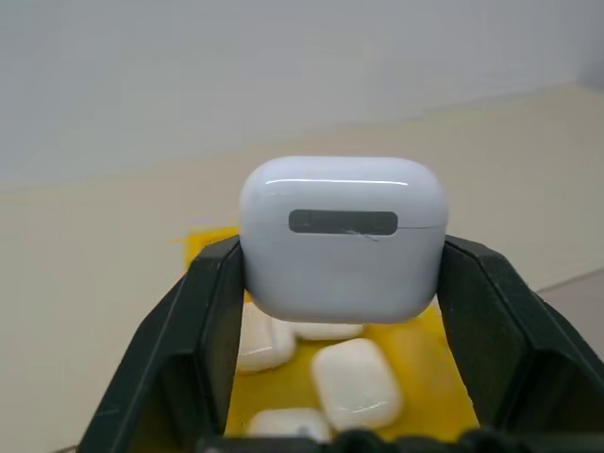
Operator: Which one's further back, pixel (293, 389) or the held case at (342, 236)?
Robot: It would be pixel (293, 389).
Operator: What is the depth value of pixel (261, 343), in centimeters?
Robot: About 20.6 cm.
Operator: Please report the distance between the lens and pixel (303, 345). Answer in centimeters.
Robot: Looks like 22.4 cm.
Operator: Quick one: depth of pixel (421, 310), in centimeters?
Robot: I'd say 9.0 cm.
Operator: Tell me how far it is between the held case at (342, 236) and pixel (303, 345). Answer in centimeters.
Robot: Roughly 15.7 cm in a straight line.
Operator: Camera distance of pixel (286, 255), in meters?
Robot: It's roughly 0.085 m from the lens.
